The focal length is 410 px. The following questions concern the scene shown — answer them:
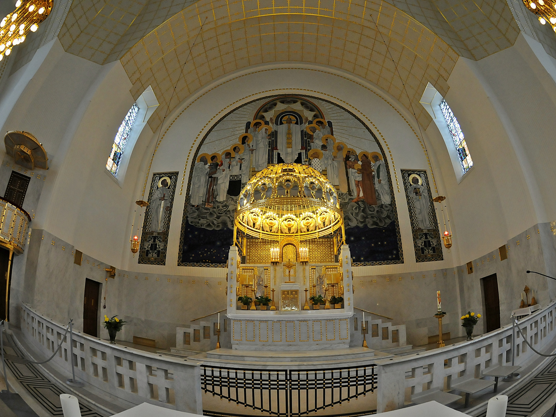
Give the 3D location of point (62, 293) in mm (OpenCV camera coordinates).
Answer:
(-5677, 2244, 10968)

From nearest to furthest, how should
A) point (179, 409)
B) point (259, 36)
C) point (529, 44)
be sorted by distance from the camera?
point (179, 409) → point (529, 44) → point (259, 36)

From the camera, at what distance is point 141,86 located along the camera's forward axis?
13.6 meters

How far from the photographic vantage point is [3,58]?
9788 mm

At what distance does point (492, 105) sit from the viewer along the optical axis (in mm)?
11044

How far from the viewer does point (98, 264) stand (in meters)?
12.8

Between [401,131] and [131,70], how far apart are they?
9814 millimetres

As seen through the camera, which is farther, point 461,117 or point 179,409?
point 461,117

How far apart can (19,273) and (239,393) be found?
19.4 ft

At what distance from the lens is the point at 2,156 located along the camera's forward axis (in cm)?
979

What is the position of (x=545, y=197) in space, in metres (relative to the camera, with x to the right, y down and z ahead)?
(6.88, -0.27, 10.30)

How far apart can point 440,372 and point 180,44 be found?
12.3m

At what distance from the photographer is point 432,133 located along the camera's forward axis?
1506 centimetres

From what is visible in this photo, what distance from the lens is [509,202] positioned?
1124 centimetres

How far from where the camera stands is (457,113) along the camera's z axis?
12786 millimetres

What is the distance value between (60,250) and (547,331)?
11532 mm

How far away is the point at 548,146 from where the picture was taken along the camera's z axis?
33.4 ft

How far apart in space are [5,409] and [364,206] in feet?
38.8

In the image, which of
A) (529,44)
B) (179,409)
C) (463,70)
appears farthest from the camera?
(463,70)

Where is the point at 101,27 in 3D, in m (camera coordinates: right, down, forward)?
(-4.93, -5.06, 11.61)

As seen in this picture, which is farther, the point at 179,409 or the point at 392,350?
the point at 392,350

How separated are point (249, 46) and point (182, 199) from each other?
6261mm
